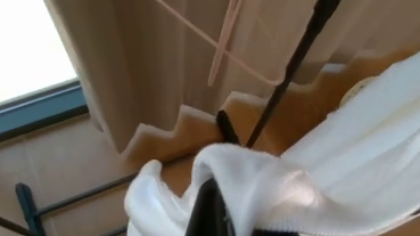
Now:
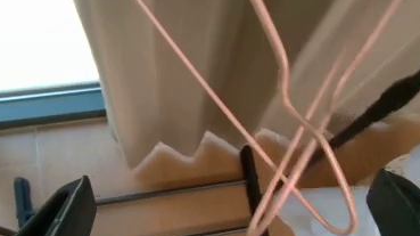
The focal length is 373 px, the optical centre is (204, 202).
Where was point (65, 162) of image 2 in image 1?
[58, 162]
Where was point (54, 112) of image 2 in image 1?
[37, 117]
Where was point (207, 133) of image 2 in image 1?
[182, 107]
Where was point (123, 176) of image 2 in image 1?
[114, 162]
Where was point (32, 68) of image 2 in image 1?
[9, 80]
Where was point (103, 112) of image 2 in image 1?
[84, 108]
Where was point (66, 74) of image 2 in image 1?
[41, 79]
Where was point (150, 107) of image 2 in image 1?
[125, 87]
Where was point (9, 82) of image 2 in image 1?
out of view
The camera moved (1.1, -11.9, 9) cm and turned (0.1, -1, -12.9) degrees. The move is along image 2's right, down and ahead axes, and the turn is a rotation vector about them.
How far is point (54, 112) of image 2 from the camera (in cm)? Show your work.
In image 1: (37, 117)
Lens distortion: small
Corrected for the turn = (37, 117) rotated by (-0.1, 1, 12.9) degrees = (68, 84)
Shift in y = 84 - 112 = -28 px
Pixels from centre = 84 - 202 = -118 px
Depth = (focal length * move down - pixels from centre * move ahead) / shift = (373 * (-11.9) - (-118) * 9) / (-28) = (-4438.7 - (-1062)) / (-28) = -3376.7 / (-28) = 120.6 cm
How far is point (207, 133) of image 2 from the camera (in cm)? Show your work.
In image 1: (182, 107)
Lens distortion: small
Corrected for the turn = (182, 107) rotated by (-0.1, 1, 12.9) degrees = (210, 106)
Shift in y = 106 - 133 = -27 px
Pixels from centre = 106 - 202 = -96 px
Depth = (focal length * move down - pixels from centre * move ahead) / shift = (373 * (-11.9) - (-96) * 9) / (-27) = (-4438.7 - (-864)) / (-27) = -3574.7 / (-27) = 132.4 cm
